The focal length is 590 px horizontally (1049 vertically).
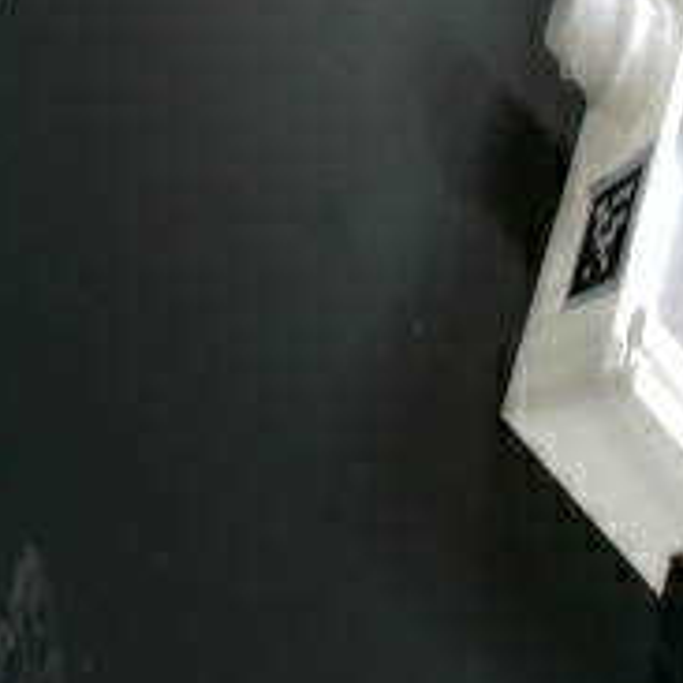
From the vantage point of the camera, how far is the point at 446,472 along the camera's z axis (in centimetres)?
17.7

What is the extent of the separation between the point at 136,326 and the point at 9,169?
4.1 centimetres

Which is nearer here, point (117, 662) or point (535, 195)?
point (117, 662)

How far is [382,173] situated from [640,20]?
72mm

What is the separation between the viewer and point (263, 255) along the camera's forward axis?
0.555 ft

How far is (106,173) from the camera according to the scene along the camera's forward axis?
161 mm

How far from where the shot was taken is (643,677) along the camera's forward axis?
185 mm

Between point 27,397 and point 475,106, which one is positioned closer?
point 27,397

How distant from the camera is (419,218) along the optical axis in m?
0.181

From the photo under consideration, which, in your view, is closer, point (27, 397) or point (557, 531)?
point (27, 397)

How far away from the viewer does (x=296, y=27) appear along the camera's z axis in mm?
177

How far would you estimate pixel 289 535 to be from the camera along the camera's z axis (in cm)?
16.5

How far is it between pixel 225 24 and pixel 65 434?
3.11 inches

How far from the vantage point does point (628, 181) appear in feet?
0.514

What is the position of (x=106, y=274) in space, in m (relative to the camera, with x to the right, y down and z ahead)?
(-0.064, -0.010, 0.159)

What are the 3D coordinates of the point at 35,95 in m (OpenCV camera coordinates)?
(-0.084, -0.038, 0.158)

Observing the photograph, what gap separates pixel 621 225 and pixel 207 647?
0.124 m

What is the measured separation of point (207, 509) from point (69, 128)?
7.0 centimetres

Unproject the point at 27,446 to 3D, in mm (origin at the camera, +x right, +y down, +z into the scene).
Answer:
(-81, 15, 152)

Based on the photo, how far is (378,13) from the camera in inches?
7.21

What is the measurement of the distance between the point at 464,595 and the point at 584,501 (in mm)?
40
